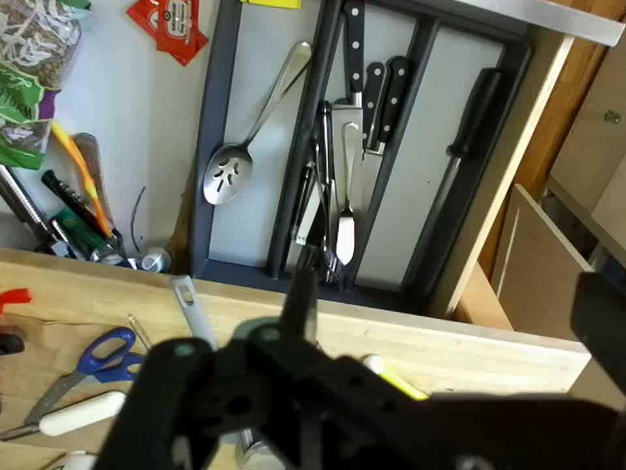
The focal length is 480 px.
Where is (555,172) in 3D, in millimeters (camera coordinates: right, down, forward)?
(713, -185, 1353)

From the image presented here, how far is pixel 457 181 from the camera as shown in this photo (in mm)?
612

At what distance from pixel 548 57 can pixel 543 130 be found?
3.142 ft

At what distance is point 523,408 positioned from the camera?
89 mm

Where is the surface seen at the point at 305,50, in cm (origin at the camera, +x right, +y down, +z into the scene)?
(-0.8, -20.8, 54.4)

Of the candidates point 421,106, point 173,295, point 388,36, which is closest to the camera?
point 173,295

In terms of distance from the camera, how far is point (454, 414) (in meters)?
0.086

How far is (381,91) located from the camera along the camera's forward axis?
559 millimetres

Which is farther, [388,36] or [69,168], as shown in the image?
[69,168]

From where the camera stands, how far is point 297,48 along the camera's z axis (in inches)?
21.41

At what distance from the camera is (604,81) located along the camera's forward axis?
1195 millimetres

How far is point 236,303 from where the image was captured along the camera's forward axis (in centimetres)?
50.5

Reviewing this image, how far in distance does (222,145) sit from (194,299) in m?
0.213

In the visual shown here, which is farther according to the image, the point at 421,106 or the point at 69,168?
the point at 69,168

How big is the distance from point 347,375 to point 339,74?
1.695 ft

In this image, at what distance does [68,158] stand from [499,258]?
123.8cm

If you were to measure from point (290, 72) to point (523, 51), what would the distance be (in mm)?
261

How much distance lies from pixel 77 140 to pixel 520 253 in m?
1.172

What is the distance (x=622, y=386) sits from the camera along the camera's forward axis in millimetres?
124

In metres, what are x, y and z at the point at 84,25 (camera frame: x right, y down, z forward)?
(-0.239, -0.221, 0.526)

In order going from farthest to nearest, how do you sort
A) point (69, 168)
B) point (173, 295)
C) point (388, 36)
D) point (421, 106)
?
point (69, 168)
point (421, 106)
point (388, 36)
point (173, 295)

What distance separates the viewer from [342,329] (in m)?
0.518

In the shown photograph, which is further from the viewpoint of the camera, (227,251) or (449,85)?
(227,251)
